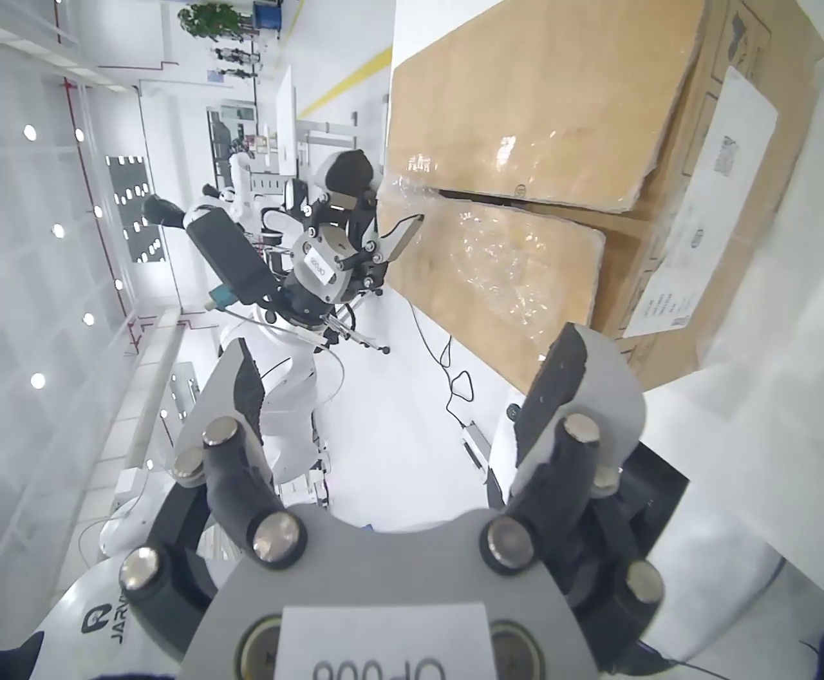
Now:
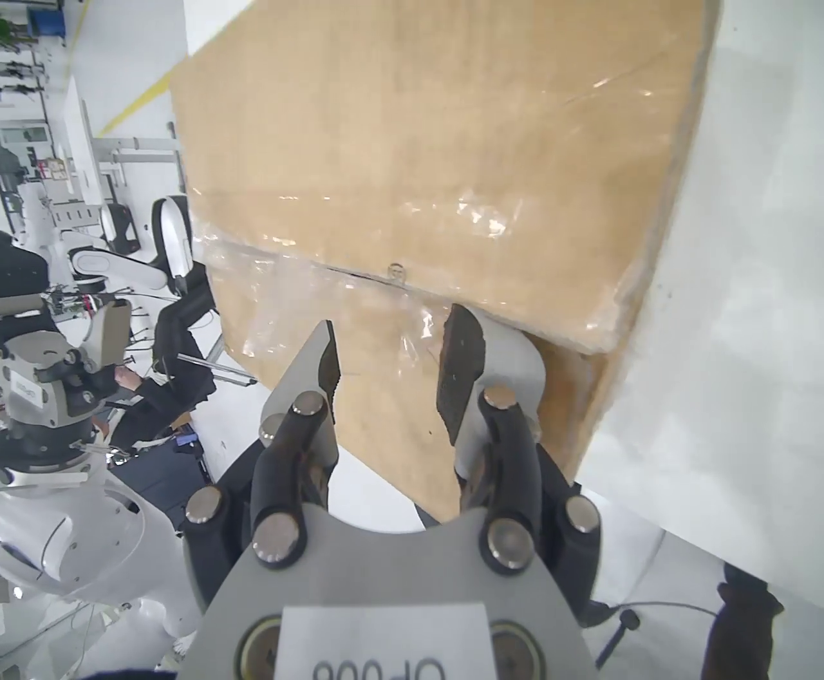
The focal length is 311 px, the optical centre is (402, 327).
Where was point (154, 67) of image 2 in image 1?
[349, 63]
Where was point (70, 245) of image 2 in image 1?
[264, 205]
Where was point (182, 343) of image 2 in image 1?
hidden
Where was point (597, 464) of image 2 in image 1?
[674, 434]
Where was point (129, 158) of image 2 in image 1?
[317, 140]
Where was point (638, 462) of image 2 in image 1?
[716, 437]
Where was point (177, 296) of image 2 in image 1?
hidden
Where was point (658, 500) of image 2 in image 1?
[728, 480]
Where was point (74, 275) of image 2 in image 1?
[262, 229]
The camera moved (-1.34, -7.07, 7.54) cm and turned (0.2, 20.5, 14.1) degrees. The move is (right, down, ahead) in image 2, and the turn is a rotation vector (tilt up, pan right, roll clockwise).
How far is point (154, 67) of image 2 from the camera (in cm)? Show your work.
Same point in image 1: (349, 63)
Lens distortion: too large to triangulate
Estimated depth ≈ 201.3 cm
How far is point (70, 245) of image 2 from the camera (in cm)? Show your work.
Same point in image 1: (264, 205)
Lens distortion: too large to triangulate
Estimated depth ≈ 152.7 cm
